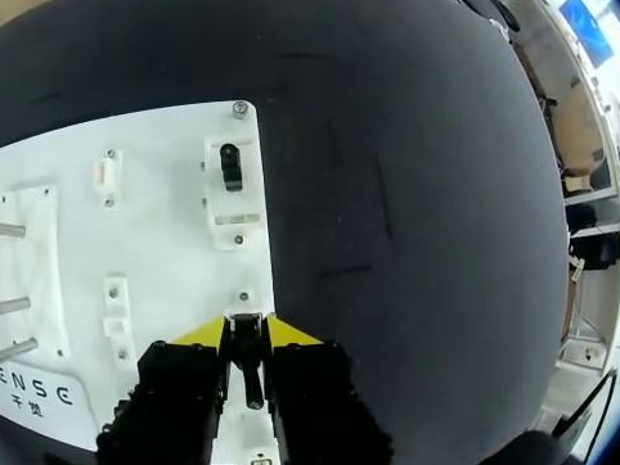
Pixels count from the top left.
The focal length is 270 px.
Prompt: What's the camera's distance to the point at (173, 211)? Reply in plain English.
Response: From the lens, the point at (173, 211) is about 14.0 cm away.

Prompt: Which is more close to camera, the point at (121, 298) or the point at (237, 76)? Reply in plain English.
Response: In this photo, of the point at (121, 298) and the point at (237, 76), the one closer to the camera is the point at (121, 298).

Prompt: Camera distance of the point at (390, 306)? Reply in plain English.
Response: The estimated depth of the point at (390, 306) from the camera is 18.1 cm.

Prompt: Q: distance between the point at (121, 298) and the point at (349, 245)? Reply in plain English.
Response: Straight-line distance, the point at (121, 298) to the point at (349, 245): 14.4 cm.

Prompt: How far away from the viewer does the point at (230, 203) sit? Reply in plain English.
Response: The z-distance from the camera to the point at (230, 203) is 12.9 cm.

Prompt: Distance from camera to the point at (349, 245): does it exceed 12 cm?
Response: Yes.

Prompt: Work out how far the point at (173, 211) is from the point at (390, 306). Reply in plain English.
Response: A straight line from the point at (173, 211) to the point at (390, 306) would be 15.4 cm long.

